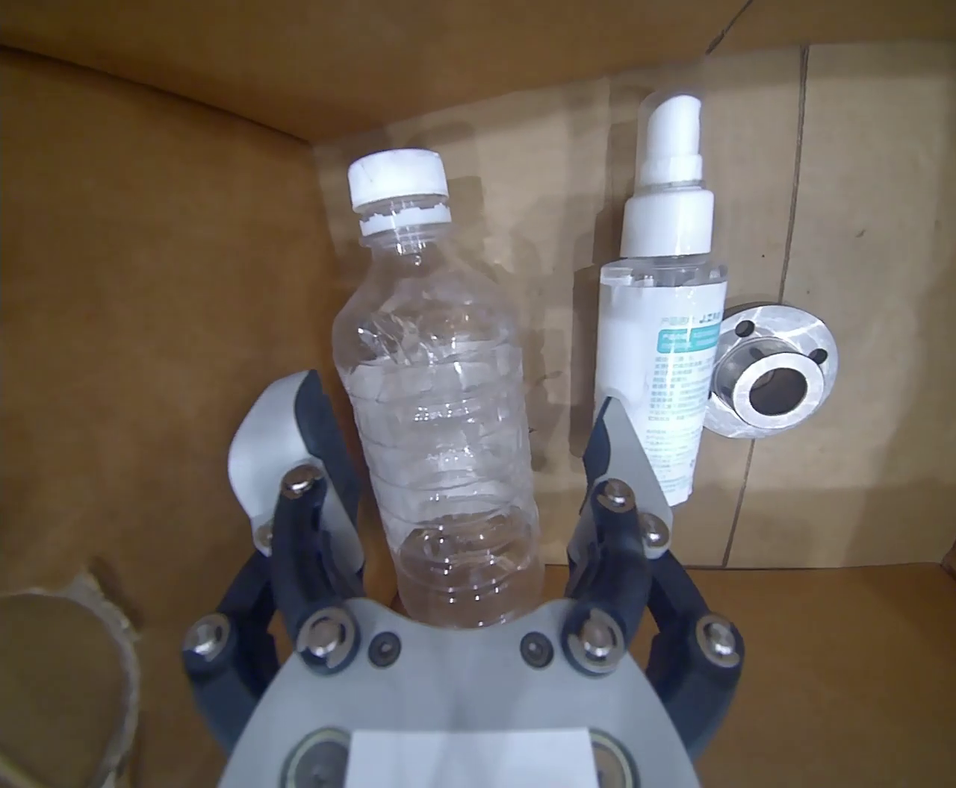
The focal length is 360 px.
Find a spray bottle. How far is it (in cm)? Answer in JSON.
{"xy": [662, 296], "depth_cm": 11.0}
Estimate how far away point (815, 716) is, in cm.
11.0
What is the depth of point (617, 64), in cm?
11.1
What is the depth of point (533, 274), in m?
0.143
